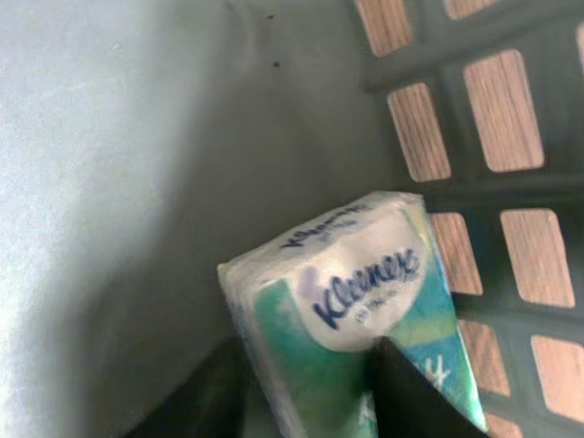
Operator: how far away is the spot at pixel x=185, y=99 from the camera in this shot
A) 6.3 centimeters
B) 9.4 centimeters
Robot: B
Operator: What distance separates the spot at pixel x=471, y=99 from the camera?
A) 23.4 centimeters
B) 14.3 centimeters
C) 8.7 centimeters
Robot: C
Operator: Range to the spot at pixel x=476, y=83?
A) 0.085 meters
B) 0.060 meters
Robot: A
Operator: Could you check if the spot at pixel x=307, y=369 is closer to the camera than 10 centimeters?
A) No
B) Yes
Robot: B
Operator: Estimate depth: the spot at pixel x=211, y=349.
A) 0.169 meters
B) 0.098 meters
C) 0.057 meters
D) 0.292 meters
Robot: B
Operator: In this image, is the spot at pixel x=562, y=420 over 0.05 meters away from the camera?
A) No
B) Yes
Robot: B
